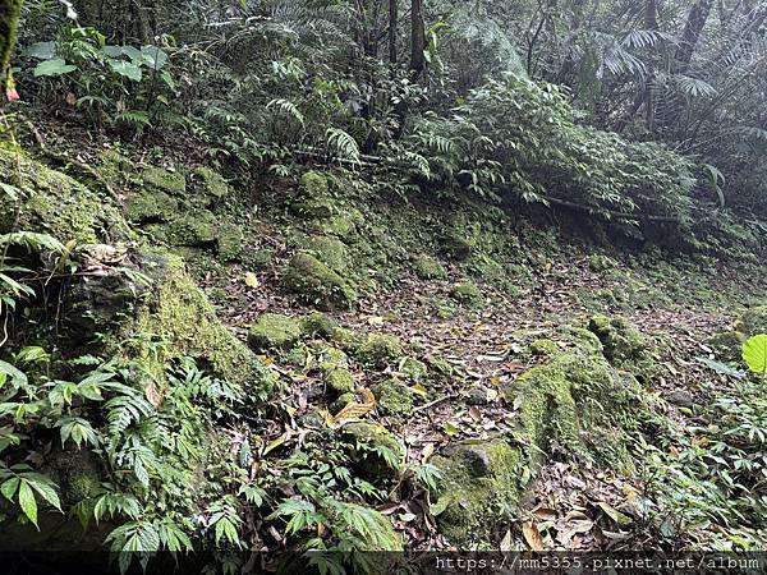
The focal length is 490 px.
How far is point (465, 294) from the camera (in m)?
5.785
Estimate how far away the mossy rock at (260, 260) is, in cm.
490.2
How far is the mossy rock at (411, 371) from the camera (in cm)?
353.9
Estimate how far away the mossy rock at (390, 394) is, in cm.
316.4
